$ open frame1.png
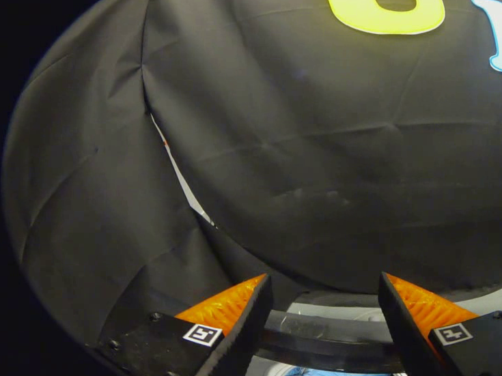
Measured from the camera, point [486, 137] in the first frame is 316mm away.
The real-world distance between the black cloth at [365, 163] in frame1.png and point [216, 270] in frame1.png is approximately 647mm.
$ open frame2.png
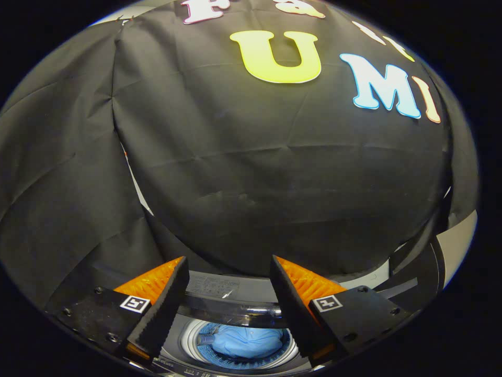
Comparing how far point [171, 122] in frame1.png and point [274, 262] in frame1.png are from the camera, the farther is point [274, 262] in frame1.png.
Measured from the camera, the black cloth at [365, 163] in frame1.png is 527mm away.
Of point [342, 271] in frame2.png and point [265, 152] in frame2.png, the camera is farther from point [342, 271] in frame2.png.
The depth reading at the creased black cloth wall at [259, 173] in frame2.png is 656mm.
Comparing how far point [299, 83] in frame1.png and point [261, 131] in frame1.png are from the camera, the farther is point [261, 131] in frame1.png.
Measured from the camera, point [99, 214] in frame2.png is 428mm away.
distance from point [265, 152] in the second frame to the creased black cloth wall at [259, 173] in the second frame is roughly 95mm
